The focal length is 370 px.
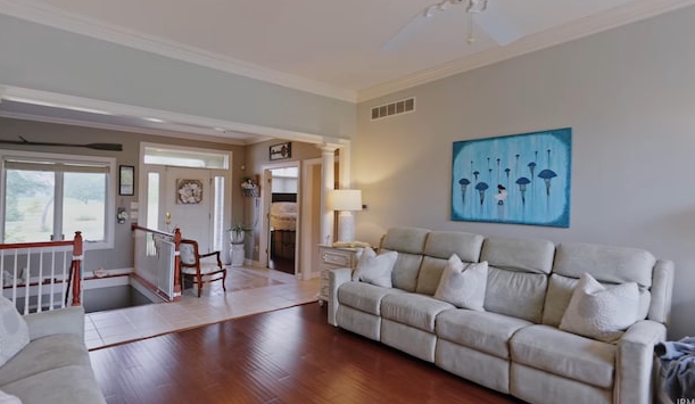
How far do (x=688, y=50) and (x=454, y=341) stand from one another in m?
2.77

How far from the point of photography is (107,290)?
6290 millimetres

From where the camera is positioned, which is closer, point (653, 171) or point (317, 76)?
point (653, 171)

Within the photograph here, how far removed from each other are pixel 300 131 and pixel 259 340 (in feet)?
8.62

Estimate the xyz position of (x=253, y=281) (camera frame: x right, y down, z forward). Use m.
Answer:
(-1.56, 1.32, 6.14)

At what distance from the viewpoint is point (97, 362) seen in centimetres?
300

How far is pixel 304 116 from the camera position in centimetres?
494

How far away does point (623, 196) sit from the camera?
305 cm

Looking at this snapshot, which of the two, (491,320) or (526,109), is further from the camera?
(526,109)

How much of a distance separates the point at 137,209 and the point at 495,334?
20.9 ft

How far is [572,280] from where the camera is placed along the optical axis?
9.55ft

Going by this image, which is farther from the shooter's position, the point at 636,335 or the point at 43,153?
the point at 43,153

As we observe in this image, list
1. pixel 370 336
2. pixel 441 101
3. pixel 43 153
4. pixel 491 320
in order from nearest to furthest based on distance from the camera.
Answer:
pixel 491 320
pixel 370 336
pixel 441 101
pixel 43 153

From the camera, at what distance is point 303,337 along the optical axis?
3648 millimetres

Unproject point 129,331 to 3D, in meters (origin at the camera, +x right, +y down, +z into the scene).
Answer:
(-2.17, 1.29, 3.67)

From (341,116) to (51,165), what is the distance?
477cm

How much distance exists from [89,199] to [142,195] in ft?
2.66

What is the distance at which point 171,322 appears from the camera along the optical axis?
13.0 feet

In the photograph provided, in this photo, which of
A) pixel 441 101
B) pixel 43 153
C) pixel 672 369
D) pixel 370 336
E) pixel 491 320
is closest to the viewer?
pixel 672 369

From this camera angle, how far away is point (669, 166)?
2840 millimetres

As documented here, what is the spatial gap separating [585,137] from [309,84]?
127 inches

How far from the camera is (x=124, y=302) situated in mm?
6097

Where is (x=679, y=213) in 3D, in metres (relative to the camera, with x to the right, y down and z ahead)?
(2.47, 0.08, 2.79)
